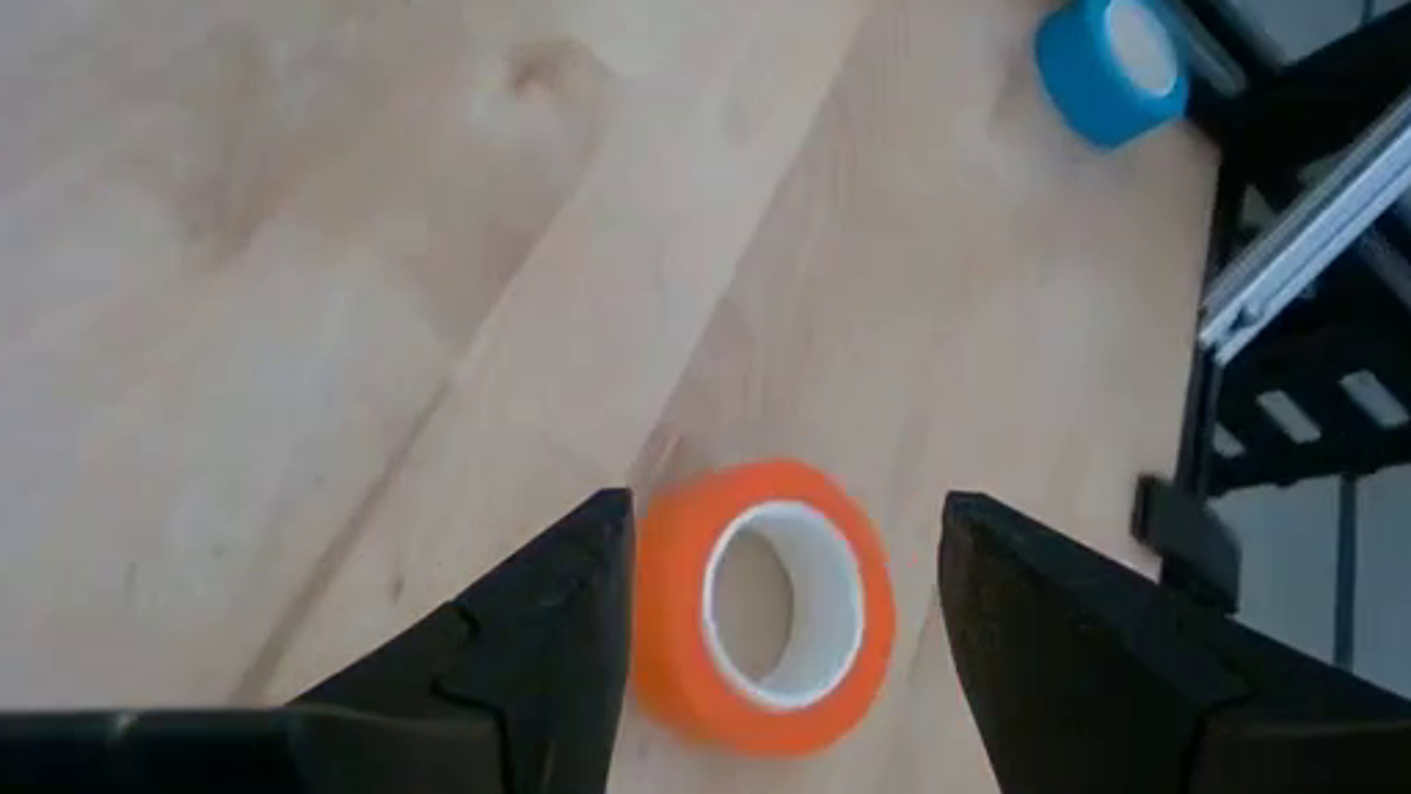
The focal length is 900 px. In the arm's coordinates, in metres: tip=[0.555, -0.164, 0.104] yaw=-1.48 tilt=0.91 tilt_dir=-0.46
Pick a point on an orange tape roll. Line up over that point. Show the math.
Orange tape roll: pixel (786, 712)
Where the gripper would land: (490, 601)
Error right in the picture ~ 0.055 m
Error up in the picture ~ -0.021 m
Picture right, in the arm's axes = (cos(yaw), sin(yaw)) = (cos(-1.48), sin(-1.48)) = (0.091, -0.996)
Picture up, in the arm's axes = (-sin(yaw), cos(yaw)) = (0.996, 0.091)
Move = error right * picture right + error up * picture up = 0.055 * (0.091, -0.996) + (-0.021) * (0.996, 0.091) = (-0.016, -0.057) m
Goal = tip + move = (0.555, -0.164) + (-0.016, -0.057) = (0.539, -0.221) m
Distance to move = sqrt((-0.016)**2 + (-0.057)**2) = 0.059 m
Lined up already (within 0.02 m)? 0.059 >= 0.02, so no
